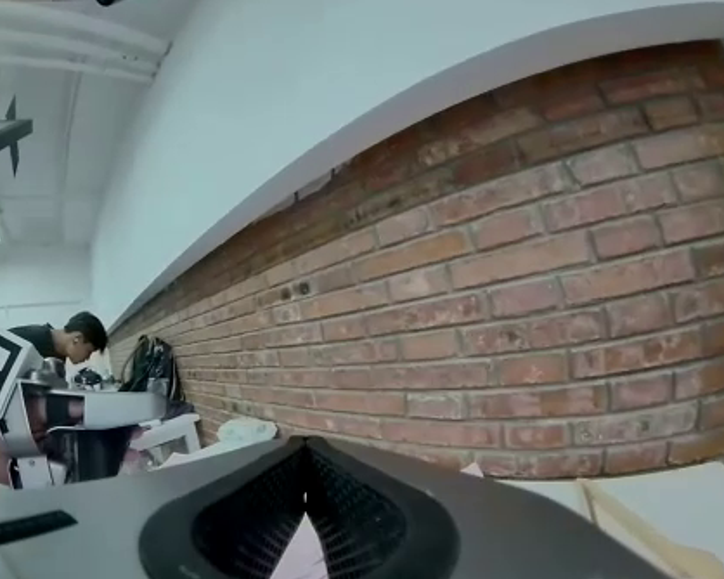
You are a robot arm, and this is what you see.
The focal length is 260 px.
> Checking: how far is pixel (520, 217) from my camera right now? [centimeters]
41.2 centimeters
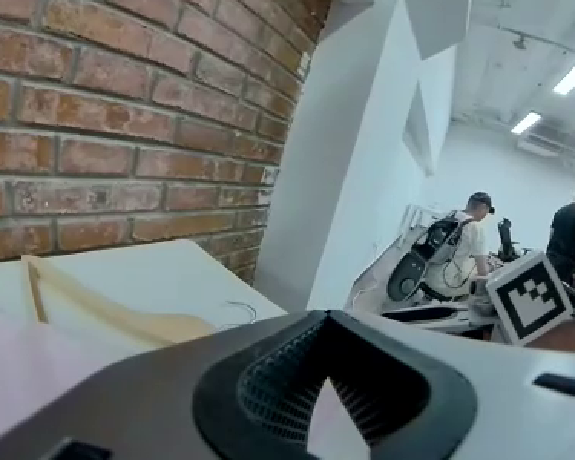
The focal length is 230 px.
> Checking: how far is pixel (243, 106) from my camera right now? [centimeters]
43.4 centimeters
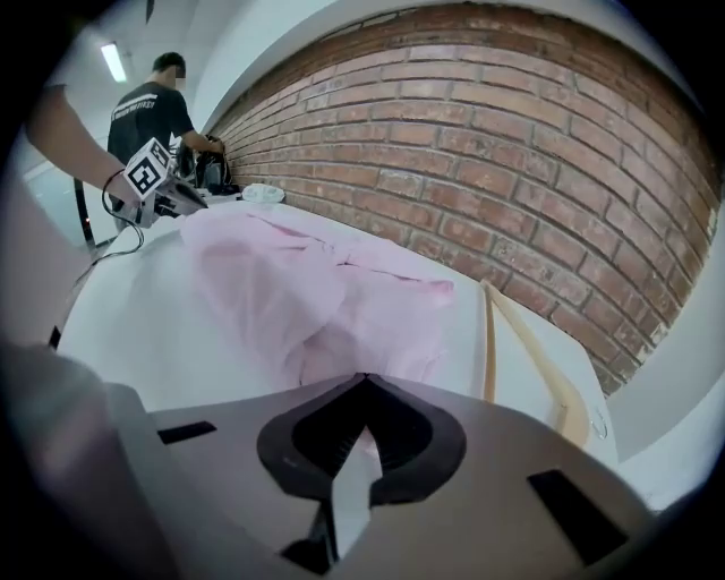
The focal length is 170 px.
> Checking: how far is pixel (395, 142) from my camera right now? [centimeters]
32.2 centimeters
